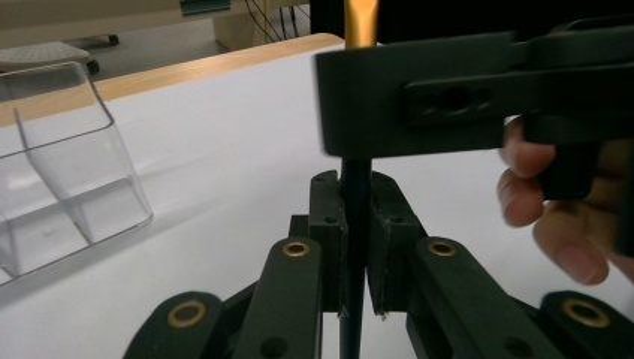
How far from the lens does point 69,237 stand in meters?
0.208

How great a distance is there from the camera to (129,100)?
0.356m

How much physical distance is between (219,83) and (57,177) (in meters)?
0.250

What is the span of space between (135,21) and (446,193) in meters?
1.388

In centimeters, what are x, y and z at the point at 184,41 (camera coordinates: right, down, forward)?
(-79.2, -82.9, 192.8)

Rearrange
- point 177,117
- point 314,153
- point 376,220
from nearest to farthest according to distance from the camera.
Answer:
point 376,220 < point 314,153 < point 177,117

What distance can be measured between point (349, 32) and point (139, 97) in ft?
1.176

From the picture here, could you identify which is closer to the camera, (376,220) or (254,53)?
(376,220)

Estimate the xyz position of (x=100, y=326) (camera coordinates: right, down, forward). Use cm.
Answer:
(-12.5, 8.5, 18.6)

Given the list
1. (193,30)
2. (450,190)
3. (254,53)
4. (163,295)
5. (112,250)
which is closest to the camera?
(163,295)

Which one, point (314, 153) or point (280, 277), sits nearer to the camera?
point (280, 277)

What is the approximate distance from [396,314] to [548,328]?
0.160 m

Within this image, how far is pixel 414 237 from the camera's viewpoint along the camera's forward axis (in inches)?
3.04

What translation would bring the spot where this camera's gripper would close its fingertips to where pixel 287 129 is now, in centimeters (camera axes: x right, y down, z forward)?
(-4.0, -6.0, 22.7)

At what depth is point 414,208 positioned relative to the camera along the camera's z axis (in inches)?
10.66

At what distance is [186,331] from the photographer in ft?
0.172

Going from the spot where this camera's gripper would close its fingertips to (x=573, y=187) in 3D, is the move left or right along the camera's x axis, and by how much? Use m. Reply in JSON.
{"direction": "right", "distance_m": 0.090}

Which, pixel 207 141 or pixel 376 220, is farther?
pixel 207 141

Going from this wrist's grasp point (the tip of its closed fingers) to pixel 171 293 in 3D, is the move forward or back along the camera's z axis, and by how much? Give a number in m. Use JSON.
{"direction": "forward", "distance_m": 0.090}

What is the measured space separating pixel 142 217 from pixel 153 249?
27mm

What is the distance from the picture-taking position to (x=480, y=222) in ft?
0.866

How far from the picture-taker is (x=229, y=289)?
0.209 metres

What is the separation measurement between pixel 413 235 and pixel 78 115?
0.754 feet

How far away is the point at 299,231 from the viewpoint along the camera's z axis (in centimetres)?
9.1

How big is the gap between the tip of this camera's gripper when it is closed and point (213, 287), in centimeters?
13.7

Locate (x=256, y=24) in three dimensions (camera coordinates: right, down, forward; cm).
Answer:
(-29.4, -74.9, 156.1)

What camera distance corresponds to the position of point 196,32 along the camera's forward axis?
2.042 metres
